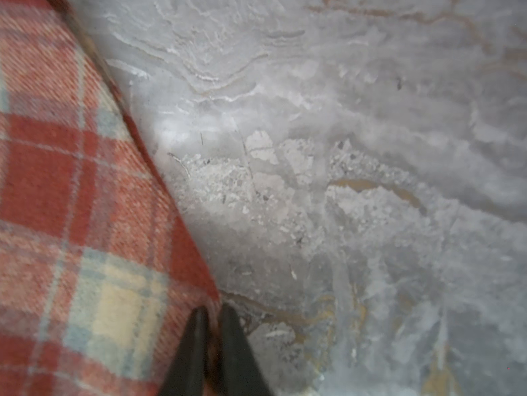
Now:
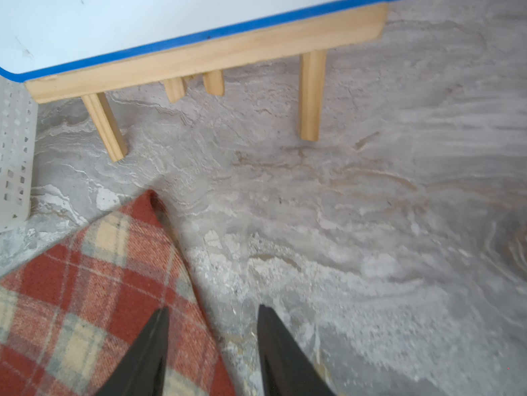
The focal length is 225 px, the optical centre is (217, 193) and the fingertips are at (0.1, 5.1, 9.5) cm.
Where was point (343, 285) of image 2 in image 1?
[505, 243]
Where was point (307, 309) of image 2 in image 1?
[430, 281]
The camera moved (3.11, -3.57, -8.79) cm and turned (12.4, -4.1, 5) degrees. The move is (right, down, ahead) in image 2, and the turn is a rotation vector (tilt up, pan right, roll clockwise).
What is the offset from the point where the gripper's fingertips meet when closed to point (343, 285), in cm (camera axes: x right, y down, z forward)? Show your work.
Same point in image 1: (505, 243)
Lens distortion: small
Without the rotation = (505, 243) rotated by (-12.4, 4.1, -5) degrees = (581, 275)
Shift in x = 581 − 343 = 238 px
Pixels from centre = 581 − 217 = 364 px
Depth = (focal length × move right − pixels from centre × move ahead) ÷ shift = (225 × 3.11 − 364 × (-8.79)) ÷ 238 = (699.75 − (-3199.56)) ÷ 238 = 3899.31 ÷ 238 = 16.4 cm
Right of the camera ≈ 9.2 cm
Down from the camera ≈ 6.2 cm
From the fingertips = (right, down, depth) − fingertips = (9.2, 6.2, 16.4) − (0.1, 5.1, 9.5) = (9.1, 1.1, 6.9) cm
Would the fingertips close on that exact spot? no
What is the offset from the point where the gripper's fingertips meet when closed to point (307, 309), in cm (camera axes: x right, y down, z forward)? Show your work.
Same point in image 1: (430, 281)
Lens distortion: small
Without the rotation = (430, 281) rotated by (-12.4, 4.1, -5) degrees = (502, 329)
Shift in x = 502 − 307 = 195 px
Pixels from centre = 502 − 217 = 285 px
Depth = (focal length × move right − pixels from centre × move ahead) ÷ shift = (225 × 3.11 − 285 × (-8.79)) ÷ 195 = (699.75 − (-2505.15)) ÷ 195 = 3204.9 ÷ 195 = 16.4 cm
Right of the camera ≈ 6.6 cm
Down from the camera ≈ 8.0 cm
From the fingertips = (right, down, depth) − fingertips = (6.6, 8.0, 16.4) − (0.1, 5.1, 9.5) = (6.5, 2.9, 6.9) cm
Would the fingertips close on that exact spot? no
